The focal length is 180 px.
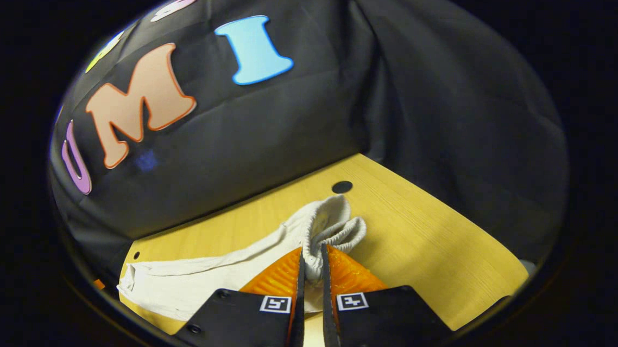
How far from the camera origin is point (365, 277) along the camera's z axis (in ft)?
0.270

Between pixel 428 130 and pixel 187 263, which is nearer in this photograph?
pixel 187 263

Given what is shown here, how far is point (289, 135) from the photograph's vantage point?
18.30 inches

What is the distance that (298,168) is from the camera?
0.521 meters

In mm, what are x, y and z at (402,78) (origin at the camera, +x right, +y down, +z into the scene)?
(329, -382, 461)

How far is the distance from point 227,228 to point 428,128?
2.400ft

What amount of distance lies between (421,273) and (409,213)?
0.479ft

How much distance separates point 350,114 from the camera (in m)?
0.498

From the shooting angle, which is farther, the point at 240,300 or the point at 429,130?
the point at 429,130

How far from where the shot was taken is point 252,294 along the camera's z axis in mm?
63

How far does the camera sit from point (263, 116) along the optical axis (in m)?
0.422

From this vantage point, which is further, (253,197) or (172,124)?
(253,197)

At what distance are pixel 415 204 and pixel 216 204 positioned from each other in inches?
21.40

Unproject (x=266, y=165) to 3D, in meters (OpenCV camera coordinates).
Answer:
(-0.120, -0.025, 0.482)

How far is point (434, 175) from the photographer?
550 mm

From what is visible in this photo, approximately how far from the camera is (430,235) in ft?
0.766

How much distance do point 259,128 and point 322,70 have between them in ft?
0.859
